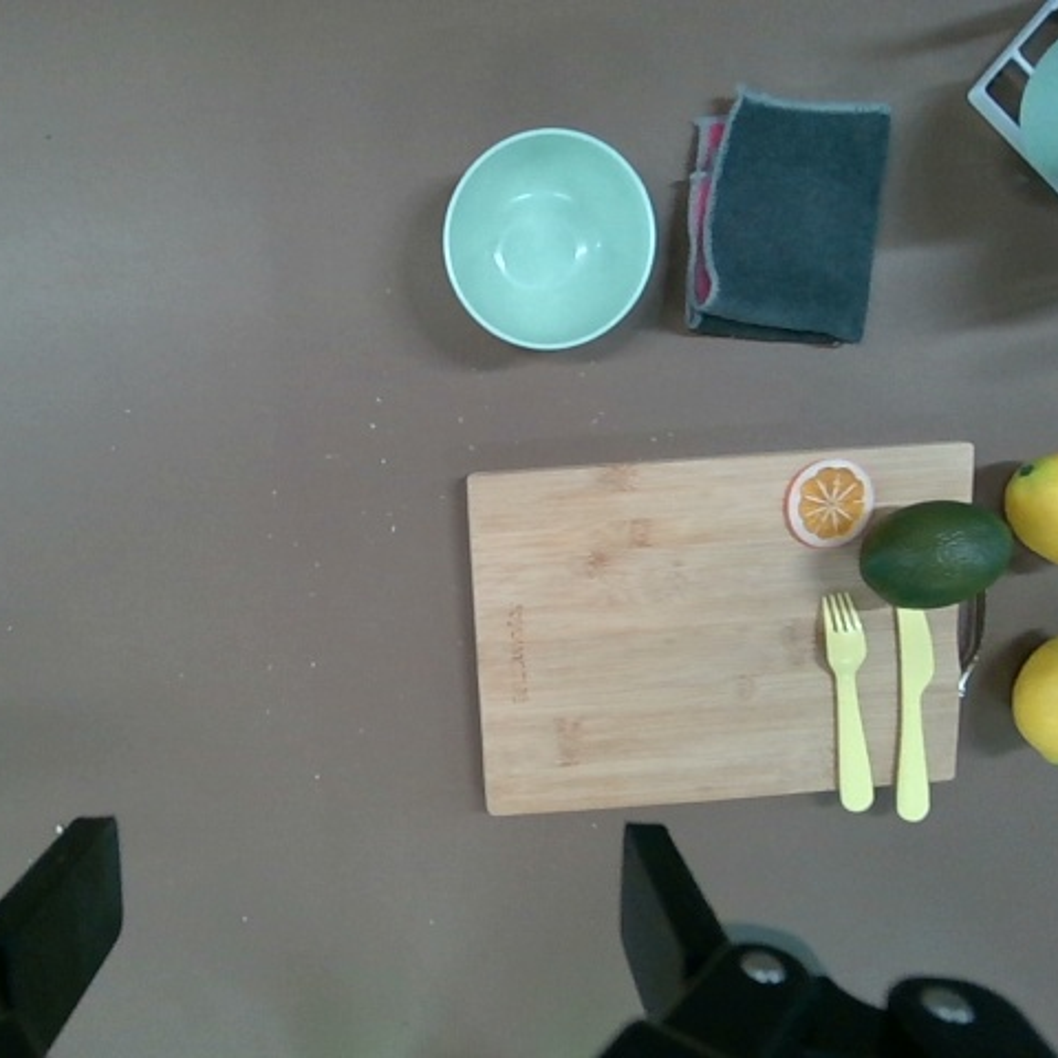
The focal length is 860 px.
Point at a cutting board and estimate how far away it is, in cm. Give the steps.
Pixel: (717, 627)
Opposite edges: (718, 459), (740, 795)
Apparent size = sqrt((740 - 718)**2 + (795 - 459)**2) = 337 px
Physical size ~ 23.5 cm
Depth = focal length * physical size / apparent size = 860 * 23.5 / 337 = 60.0 cm
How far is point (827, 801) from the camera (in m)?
0.60
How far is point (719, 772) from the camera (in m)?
0.58
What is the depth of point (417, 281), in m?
0.53
